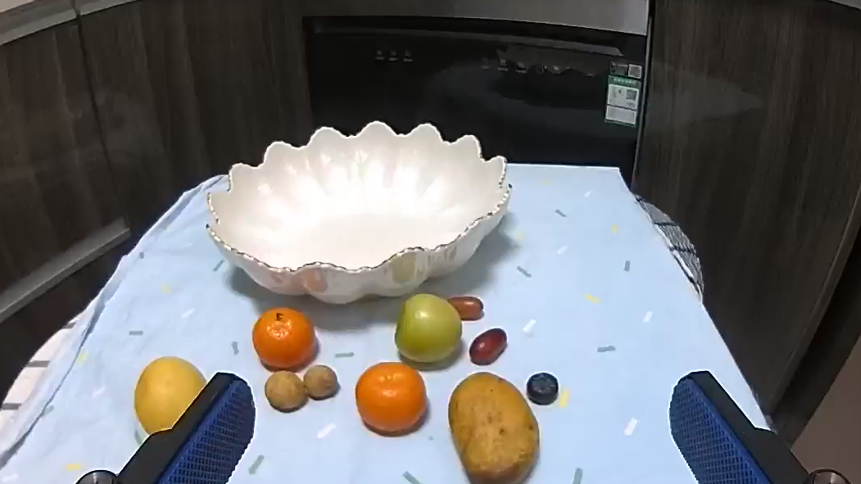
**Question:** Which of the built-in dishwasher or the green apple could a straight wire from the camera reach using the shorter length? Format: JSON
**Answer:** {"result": "the green apple"}

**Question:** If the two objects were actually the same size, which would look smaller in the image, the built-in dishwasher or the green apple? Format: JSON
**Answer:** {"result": "the built-in dishwasher"}

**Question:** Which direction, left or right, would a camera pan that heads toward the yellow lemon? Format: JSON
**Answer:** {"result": "left"}

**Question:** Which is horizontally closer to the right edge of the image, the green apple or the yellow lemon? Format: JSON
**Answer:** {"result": "the green apple"}

